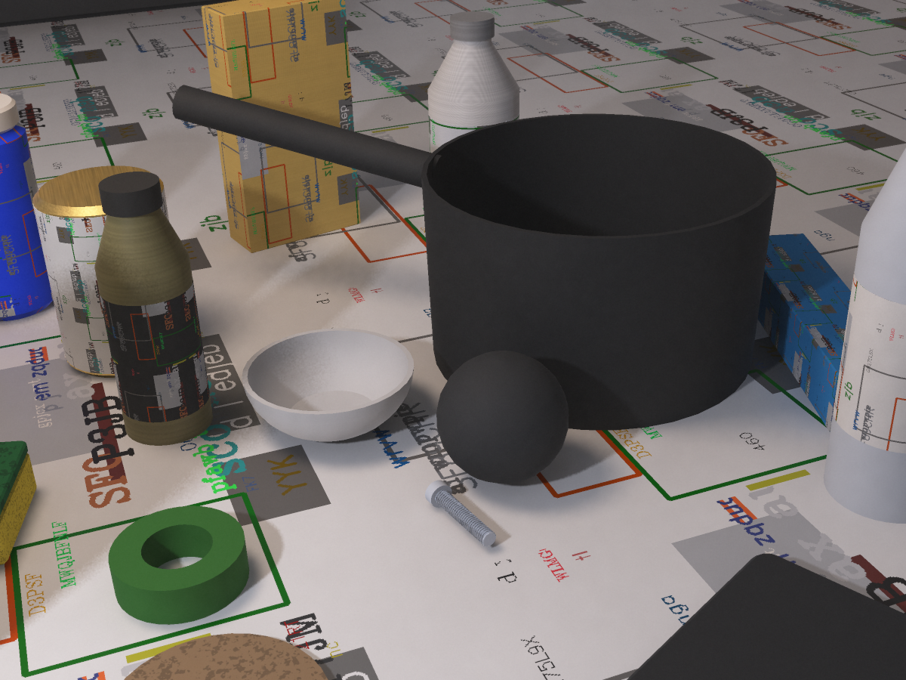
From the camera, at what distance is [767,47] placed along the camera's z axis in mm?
1316

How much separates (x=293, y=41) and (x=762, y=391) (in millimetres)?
398

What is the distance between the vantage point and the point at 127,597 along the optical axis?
514mm

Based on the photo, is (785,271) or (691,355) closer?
(691,355)

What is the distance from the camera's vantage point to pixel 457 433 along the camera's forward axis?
1.866 feet

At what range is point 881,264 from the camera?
51.3cm

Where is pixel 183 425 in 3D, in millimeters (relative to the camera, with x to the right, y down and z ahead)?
(-146, 46, 637)

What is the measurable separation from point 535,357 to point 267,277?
0.267 meters

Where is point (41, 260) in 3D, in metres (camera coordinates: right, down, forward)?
(-0.270, -0.052, 0.770)

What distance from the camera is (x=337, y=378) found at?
2.232 feet

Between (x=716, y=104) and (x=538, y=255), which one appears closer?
(x=538, y=255)

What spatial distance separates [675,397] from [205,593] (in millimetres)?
272

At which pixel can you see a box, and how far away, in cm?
[295, 80], 82.5 cm

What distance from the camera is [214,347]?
0.734 metres

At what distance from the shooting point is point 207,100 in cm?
72.2

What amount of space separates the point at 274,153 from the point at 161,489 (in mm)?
316

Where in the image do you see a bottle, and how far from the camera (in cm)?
[150, 315], 60.1 cm

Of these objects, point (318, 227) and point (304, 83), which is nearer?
point (304, 83)

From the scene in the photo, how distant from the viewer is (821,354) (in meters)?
0.636
